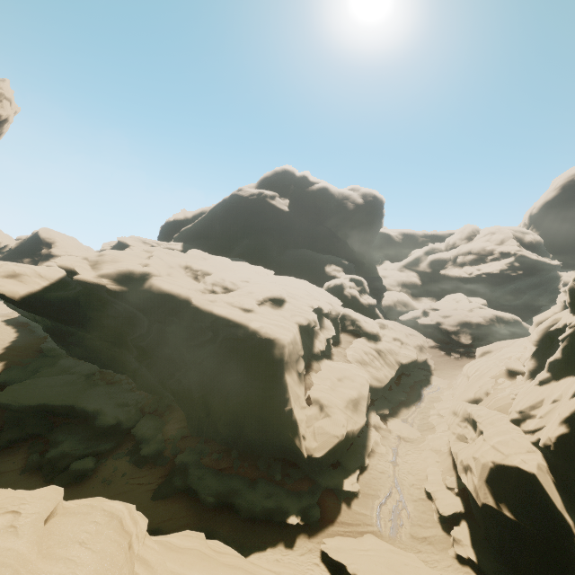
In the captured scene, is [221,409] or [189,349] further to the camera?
[189,349]

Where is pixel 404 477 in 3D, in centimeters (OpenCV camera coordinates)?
(816, 1323, 2002)

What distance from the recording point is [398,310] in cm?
6862

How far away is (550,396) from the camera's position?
16719mm

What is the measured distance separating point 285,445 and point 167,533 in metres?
7.80

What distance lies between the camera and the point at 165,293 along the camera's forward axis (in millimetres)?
24734

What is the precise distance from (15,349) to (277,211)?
49.5 m

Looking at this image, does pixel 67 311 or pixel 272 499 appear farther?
pixel 67 311

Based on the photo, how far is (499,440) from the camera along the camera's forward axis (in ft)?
53.5

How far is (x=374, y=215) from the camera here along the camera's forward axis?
232ft

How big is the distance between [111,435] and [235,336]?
48.7 feet

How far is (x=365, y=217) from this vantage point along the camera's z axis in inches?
2746

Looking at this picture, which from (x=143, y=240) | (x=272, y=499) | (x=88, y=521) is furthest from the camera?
(x=143, y=240)

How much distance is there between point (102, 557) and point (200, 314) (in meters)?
19.7

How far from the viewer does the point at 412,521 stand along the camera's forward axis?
16.8m

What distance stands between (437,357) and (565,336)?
27.1m

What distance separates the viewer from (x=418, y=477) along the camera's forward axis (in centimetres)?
2009

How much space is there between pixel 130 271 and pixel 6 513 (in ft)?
77.0

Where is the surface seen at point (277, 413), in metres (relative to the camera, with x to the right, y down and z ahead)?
(-0.70, 8.53, 19.42)

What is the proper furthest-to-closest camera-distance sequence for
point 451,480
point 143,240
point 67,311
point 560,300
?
point 143,240, point 67,311, point 560,300, point 451,480

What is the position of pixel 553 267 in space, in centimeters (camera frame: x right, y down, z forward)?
(5730, -435, 6184)

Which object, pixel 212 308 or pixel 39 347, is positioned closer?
pixel 212 308

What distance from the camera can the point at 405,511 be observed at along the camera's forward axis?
17.4 m
